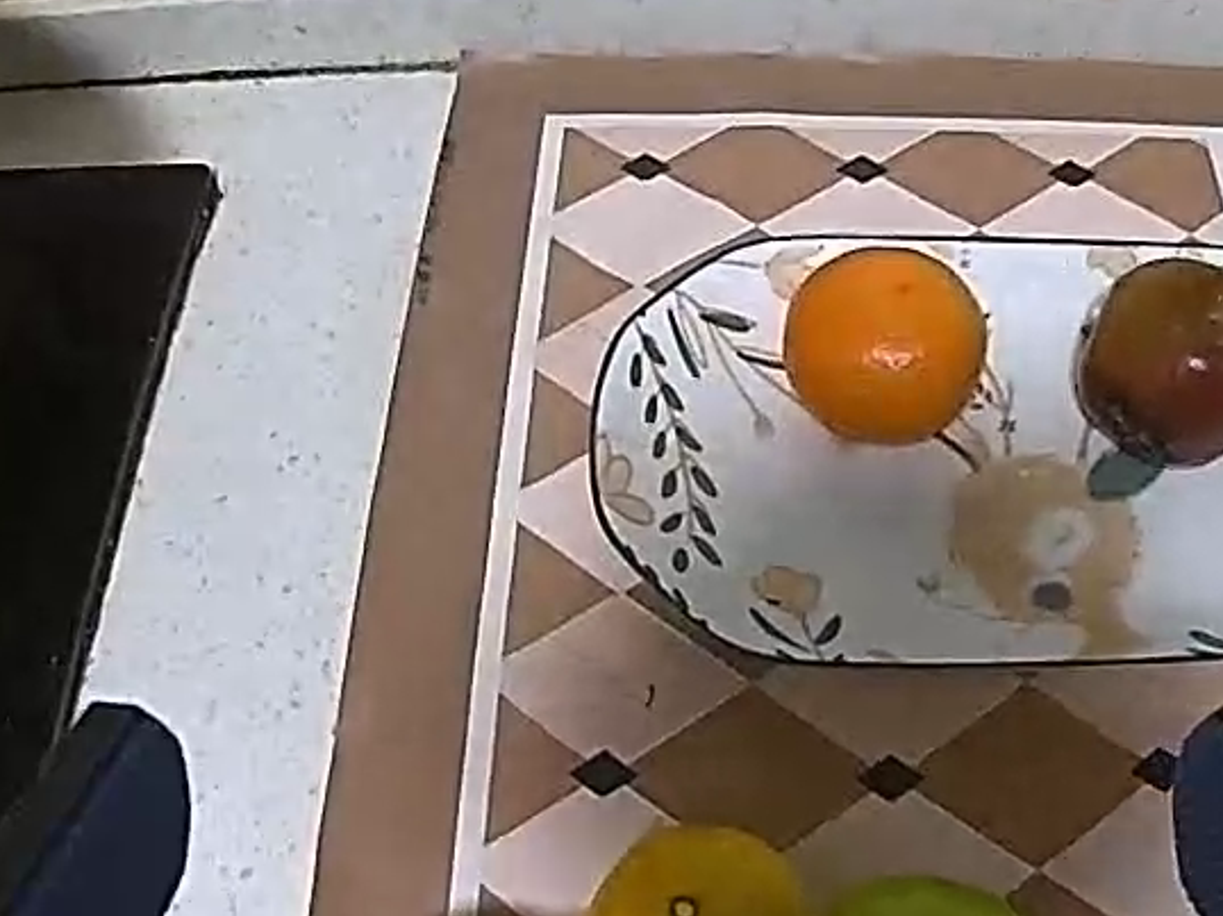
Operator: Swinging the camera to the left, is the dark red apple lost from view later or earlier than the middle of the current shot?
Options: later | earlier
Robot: earlier
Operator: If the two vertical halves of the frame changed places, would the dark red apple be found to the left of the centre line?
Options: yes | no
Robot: yes
